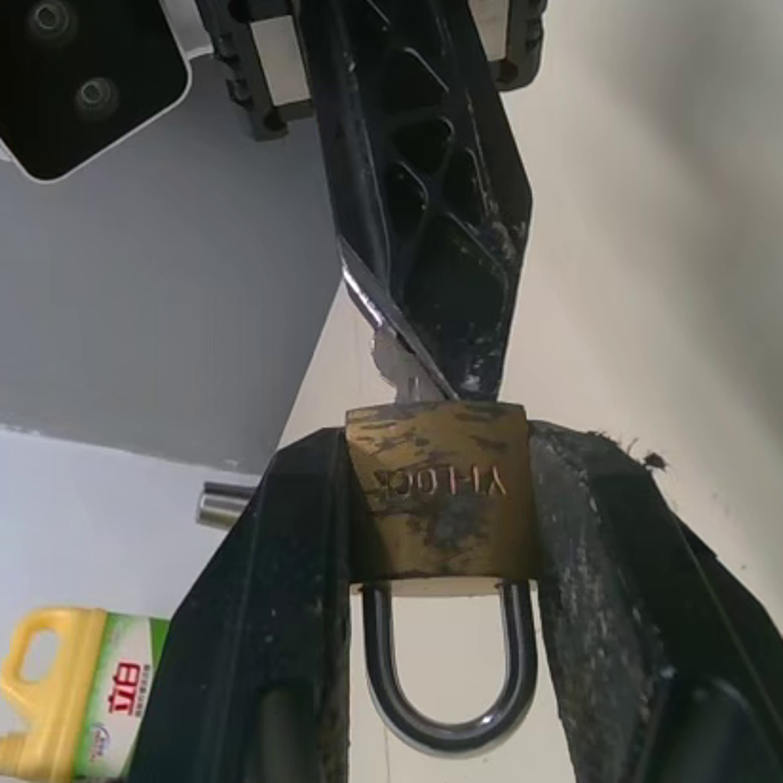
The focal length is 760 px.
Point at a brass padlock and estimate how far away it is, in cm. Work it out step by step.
Position in the image: (443, 508)
Opposite edges: (435, 403), (459, 752)
Span in pixels = √((459 − 435)² + (752 − 403)²) = 350 px
Real span ≈ 4.1 cm
Distance = focal length × real span ÷ span in pixels = 760 × 4.1 ÷ 350 = 8.9 cm
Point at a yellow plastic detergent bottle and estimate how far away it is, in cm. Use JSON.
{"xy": [84, 711], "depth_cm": 48.7}
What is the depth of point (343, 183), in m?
0.12
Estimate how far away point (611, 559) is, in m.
0.07
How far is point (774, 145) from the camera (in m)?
0.19
